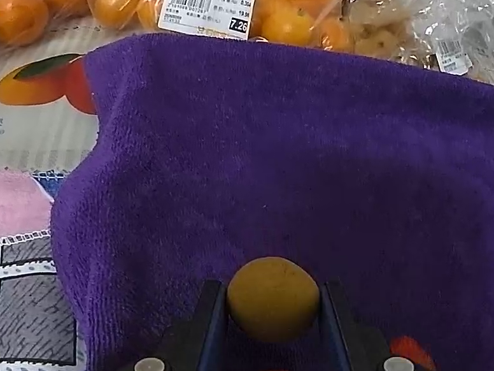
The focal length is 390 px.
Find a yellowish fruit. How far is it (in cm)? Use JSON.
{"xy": [271, 298], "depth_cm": 10.7}
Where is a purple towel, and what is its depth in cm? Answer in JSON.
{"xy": [342, 166], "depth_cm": 18.7}
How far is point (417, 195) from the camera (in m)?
0.189
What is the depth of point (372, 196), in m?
0.182
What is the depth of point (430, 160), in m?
0.204
